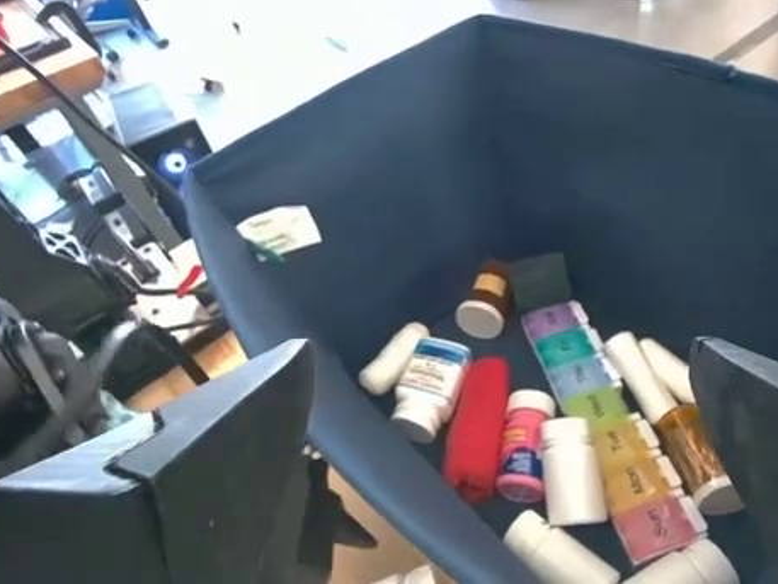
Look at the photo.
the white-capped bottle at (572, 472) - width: 3.8 cm.
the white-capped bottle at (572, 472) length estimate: 7.0 cm.
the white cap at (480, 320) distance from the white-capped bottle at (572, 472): 17.3 cm.
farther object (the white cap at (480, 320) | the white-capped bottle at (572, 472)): The white cap.
